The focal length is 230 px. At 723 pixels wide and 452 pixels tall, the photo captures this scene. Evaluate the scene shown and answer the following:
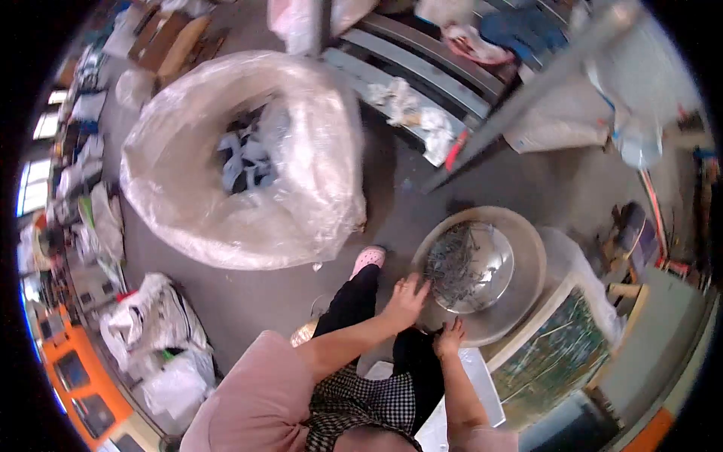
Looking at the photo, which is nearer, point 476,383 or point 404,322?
point 404,322

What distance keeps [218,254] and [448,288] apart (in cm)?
83.6

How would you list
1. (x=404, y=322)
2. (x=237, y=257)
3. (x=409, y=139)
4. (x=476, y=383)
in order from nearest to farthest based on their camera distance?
(x=404, y=322) < (x=237, y=257) < (x=476, y=383) < (x=409, y=139)

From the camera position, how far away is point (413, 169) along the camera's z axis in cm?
86.3

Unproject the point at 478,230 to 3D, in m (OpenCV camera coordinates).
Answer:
(0.428, -0.011, 0.867)

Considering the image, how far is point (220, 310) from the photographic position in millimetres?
1127

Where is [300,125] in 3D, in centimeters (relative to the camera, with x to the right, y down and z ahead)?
(-16.7, -25.0, 47.5)

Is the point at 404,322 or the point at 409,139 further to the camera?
the point at 409,139

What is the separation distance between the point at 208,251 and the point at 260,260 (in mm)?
151

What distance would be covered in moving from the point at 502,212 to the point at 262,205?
0.81 m

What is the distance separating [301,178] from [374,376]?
3.007 feet

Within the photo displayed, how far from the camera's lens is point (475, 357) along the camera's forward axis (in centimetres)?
78.5

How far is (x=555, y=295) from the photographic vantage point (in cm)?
64.2

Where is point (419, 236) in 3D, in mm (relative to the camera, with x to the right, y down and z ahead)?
(185, 13, 914)

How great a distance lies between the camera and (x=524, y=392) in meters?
0.76

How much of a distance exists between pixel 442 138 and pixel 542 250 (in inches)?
22.88

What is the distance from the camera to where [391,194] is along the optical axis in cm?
90.8

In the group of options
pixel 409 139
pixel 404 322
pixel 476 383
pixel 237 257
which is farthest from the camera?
pixel 409 139

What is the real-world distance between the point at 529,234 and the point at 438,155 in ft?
1.65

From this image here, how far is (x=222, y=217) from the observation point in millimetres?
567

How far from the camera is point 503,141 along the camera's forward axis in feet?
2.64

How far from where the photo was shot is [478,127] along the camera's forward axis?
0.53 meters
